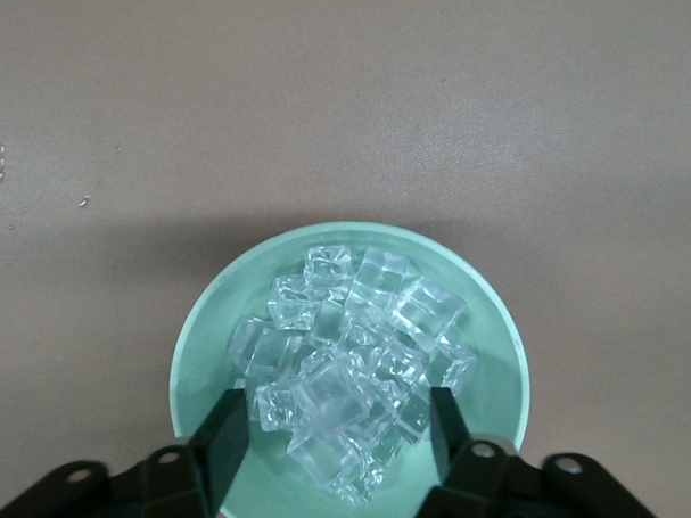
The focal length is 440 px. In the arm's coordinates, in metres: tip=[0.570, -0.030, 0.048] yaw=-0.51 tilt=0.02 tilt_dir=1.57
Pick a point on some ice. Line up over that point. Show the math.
Ice: pixel (347, 364)
Spot straight below the gripper: (341, 383)
Error right in the picture ≈ 0.002 m
Error up in the picture ≈ 0.008 m
Picture right, in the arm's axes = (cos(yaw), sin(yaw)) = (cos(-0.51), sin(-0.51)) = (0.873, -0.488)
Picture up, in the arm's axes = (-sin(yaw), cos(yaw)) = (0.488, 0.873)
Move = error right × picture right + error up × picture up = 0.002 × (0.873, -0.488) + 0.008 × (0.488, 0.873) = (0.006, 0.006) m
Target = tip + move = (0.570, -0.030) + (0.006, 0.006) = (0.576, -0.024) m
Length of the move = √(0.006² + 0.006²) = 0.008 m
Lined up before the move (within 0.02 m)? 0.008 < 0.02, so yes
